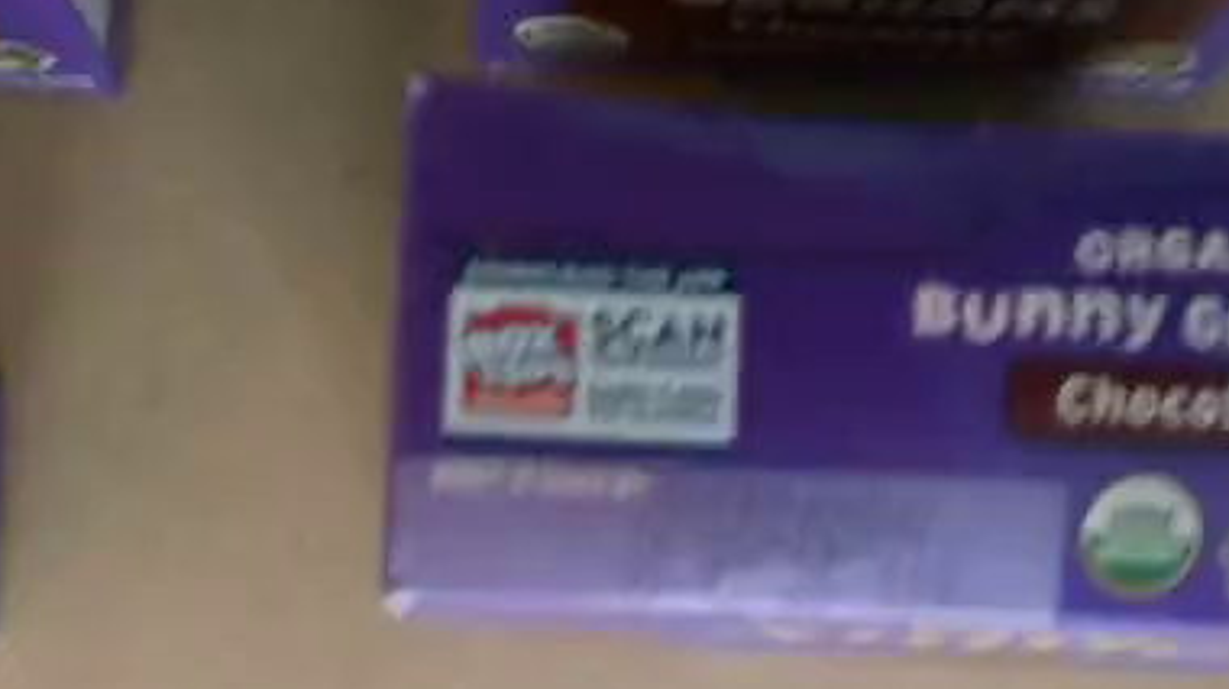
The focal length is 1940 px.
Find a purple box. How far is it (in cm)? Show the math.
Pixel: (751, 386)
Edge pixels: (932, 647), (964, 128)
Size in pixels = sqrt((964 - 932)^2 + (647 - 128)^2) = 520 px
Physical size ≈ 4.4 cm
Depth = focal length * physical size / size in pixels = 1940 * 4.4 / 520 = 16.4 cm
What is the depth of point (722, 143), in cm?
16.8
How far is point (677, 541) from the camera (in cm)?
16.3
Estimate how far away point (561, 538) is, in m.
0.164
